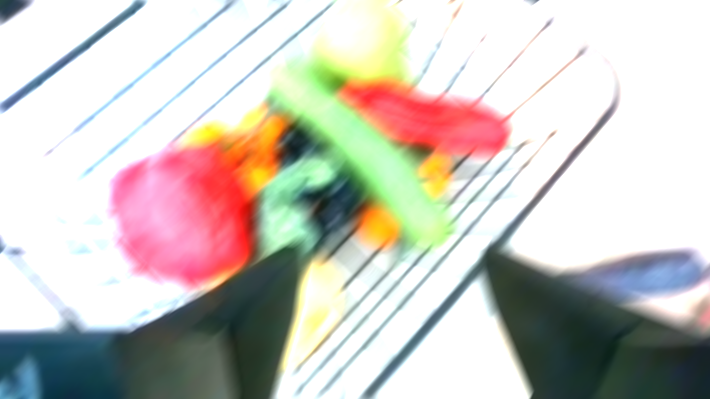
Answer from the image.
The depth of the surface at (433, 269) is 289 millimeters.
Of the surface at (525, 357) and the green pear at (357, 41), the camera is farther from the green pear at (357, 41).
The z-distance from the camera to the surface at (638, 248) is 314 millimeters.
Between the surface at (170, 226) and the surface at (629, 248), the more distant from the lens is the surface at (629, 248).
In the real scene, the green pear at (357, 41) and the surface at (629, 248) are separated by 292 millimeters, point to point.
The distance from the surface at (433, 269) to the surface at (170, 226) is 192 millimeters.
